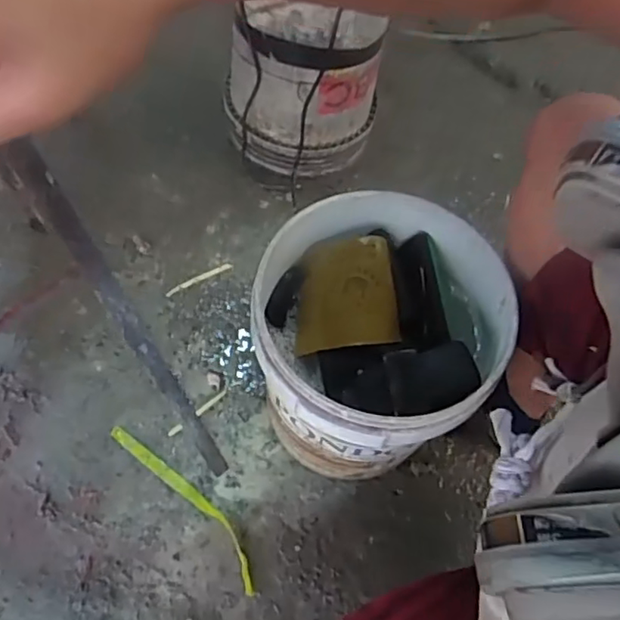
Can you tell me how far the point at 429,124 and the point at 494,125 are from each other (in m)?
0.15

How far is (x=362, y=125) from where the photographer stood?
1.15m

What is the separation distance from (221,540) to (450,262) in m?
0.50

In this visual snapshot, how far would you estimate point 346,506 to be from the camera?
88.0cm

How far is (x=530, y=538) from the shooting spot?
0.20 metres

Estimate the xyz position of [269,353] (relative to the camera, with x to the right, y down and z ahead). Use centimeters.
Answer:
(-4.4, 4.7, 64.6)

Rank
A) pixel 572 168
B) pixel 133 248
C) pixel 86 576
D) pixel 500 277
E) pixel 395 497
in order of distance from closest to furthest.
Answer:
pixel 572 168 → pixel 500 277 → pixel 86 576 → pixel 395 497 → pixel 133 248

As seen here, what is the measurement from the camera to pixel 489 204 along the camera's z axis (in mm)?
1192

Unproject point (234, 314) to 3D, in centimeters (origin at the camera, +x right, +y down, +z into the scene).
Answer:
(-13.0, 0.7, 101.6)

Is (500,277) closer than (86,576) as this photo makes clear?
Yes

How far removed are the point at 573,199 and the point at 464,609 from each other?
44.5 centimetres

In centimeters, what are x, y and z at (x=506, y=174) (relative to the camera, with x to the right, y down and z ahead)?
(41.0, -28.4, 125.2)

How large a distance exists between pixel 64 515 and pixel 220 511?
221 mm

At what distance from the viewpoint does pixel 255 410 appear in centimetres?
93.7

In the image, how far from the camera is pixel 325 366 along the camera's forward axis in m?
0.72

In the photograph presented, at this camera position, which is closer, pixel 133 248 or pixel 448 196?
pixel 133 248

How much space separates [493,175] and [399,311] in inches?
25.28

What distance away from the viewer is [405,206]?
0.77m

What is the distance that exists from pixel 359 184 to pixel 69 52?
1047mm

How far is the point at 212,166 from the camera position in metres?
1.15

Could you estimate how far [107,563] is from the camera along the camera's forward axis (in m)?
0.82

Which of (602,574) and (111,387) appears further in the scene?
(111,387)

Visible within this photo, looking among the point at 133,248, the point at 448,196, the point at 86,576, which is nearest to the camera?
the point at 86,576
